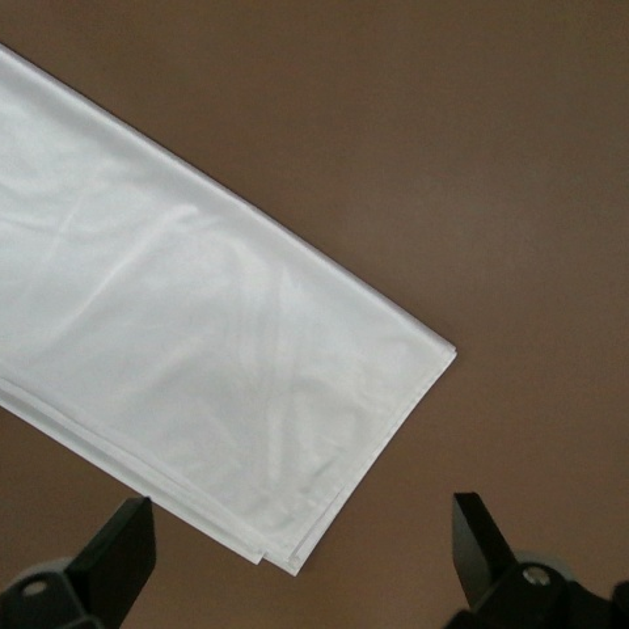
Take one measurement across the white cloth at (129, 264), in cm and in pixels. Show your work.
True span ≈ 35.6 cm
Edges: (30, 422), (192, 167)
Apparent span = sqrt((192 - 30)^2 + (422 - 167)^2) = 302 px
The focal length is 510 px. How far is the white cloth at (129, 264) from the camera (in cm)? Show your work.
Depth = focal length * true span / apparent span = 510 * 35.6 / 302 = 60.1 cm
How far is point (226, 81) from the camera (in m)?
0.558
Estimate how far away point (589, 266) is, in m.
0.570
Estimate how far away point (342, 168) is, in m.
0.565
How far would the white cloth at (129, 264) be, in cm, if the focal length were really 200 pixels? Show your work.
Depth = focal length * true span / apparent span = 200 * 35.6 / 302 = 23.6 cm
